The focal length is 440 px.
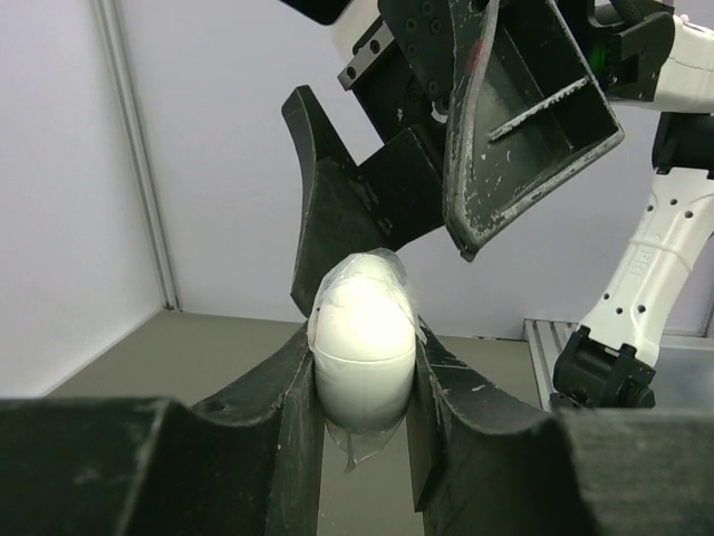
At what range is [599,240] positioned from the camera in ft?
2.330

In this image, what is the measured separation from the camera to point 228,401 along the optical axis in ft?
0.255

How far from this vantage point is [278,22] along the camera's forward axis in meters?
0.694

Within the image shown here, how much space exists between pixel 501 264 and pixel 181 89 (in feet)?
2.116

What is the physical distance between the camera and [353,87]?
22.6cm

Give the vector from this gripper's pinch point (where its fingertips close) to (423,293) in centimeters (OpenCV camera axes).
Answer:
(11.2, 2.6, 66.3)

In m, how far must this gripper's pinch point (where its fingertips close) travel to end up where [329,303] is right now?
0.040

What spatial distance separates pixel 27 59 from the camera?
2.027ft

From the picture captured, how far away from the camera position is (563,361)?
0.458m

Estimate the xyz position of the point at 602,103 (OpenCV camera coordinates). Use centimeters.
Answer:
(8.1, -5.6, 14.6)

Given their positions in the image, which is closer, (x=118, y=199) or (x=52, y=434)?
(x=52, y=434)

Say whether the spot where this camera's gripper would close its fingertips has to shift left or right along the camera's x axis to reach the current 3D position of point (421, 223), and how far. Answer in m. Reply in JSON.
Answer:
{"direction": "right", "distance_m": 0.029}

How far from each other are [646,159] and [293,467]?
2.467 feet

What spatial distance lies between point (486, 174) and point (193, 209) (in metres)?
0.822

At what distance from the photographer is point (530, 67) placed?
0.154m

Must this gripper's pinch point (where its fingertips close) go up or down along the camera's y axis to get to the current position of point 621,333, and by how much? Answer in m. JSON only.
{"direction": "down", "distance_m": 0.045}

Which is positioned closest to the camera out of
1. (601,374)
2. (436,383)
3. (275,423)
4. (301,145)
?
(275,423)

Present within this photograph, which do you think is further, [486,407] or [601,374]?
[601,374]

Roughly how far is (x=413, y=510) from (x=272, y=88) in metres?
0.657

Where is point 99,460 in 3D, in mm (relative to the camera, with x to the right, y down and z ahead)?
(-19, 14, 31)

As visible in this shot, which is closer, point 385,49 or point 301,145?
point 385,49

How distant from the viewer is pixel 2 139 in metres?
0.592

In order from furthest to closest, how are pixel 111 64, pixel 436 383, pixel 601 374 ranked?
pixel 111 64 → pixel 601 374 → pixel 436 383

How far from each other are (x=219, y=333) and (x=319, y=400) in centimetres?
73.6

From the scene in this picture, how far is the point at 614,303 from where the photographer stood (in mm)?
441

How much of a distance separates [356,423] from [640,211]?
738 millimetres

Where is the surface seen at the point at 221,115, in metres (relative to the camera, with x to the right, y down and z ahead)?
(-0.251, -0.272, 0.772)
